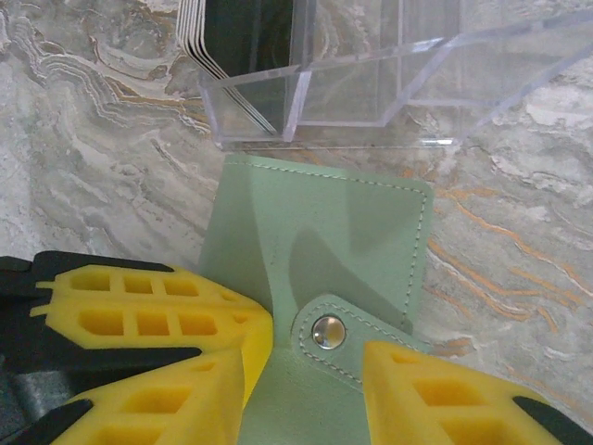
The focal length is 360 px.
Q: If you stretched a string from the spot at [458, 331] straight to the spot at [403, 226], how long would it be?
A: 4.0 centimeters
Q: In three-dimensional space, how far apart are the spot at [136, 364] and the spot at [44, 67]?
A: 17.6 centimeters
Q: What's the camera depth reading for the spot at [128, 230]?
A: 15.5 centimeters
